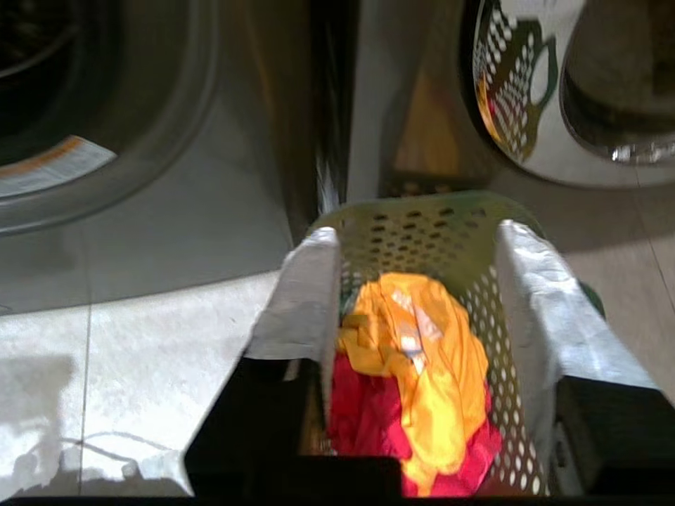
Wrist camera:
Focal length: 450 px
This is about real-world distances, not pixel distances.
<question>Compute the norm of the vector from point (626, 146) to point (566, 148).</question>
<answer>about 0.082 m</answer>
<question>Between point (77, 313) and point (164, 127), which is further from where the shot was taken?</question>
<answer>point (77, 313)</answer>
<question>Work out how far point (114, 386) is from the camera's viewpoint.</question>
<answer>about 0.733 m</answer>
<question>Which is nearer to the camera, would you say: point (566, 148) or point (181, 59)?</question>
<answer>point (181, 59)</answer>
<question>Would you say point (626, 146) is behind point (356, 284), depth-wise, from the camera's view?</question>
<answer>nope</answer>
<question>need distance point (164, 127) to point (181, 59)</question>
<answer>about 0.078 m</answer>
